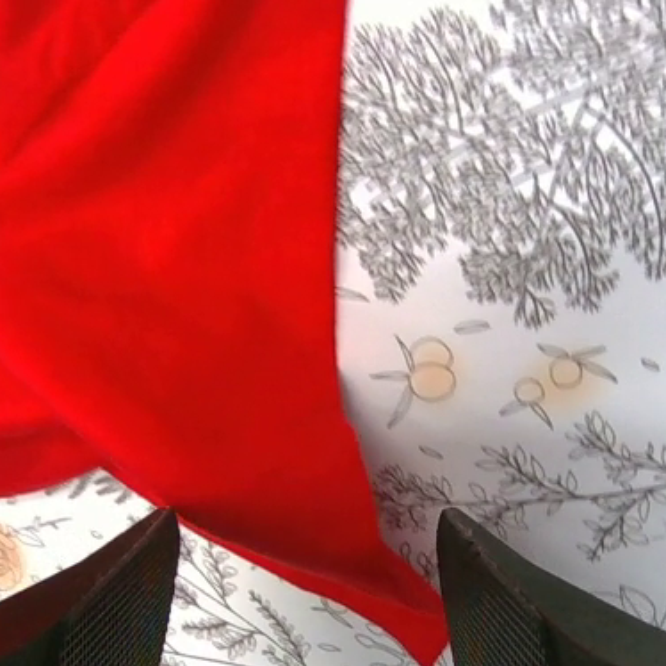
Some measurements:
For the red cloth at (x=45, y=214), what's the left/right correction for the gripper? left by 6.6 cm
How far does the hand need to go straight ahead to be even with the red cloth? 7.4 cm
